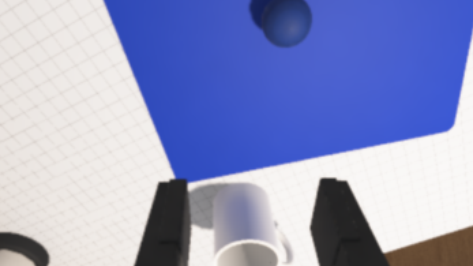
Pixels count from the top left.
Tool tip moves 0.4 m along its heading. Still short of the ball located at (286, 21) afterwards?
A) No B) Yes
A
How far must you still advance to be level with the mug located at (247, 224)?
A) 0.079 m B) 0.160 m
B
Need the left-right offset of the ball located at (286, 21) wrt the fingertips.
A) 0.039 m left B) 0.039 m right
B
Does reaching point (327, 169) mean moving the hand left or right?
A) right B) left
A
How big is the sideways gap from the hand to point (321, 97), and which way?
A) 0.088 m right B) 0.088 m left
A
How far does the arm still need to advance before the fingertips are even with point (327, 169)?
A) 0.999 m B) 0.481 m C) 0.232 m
C
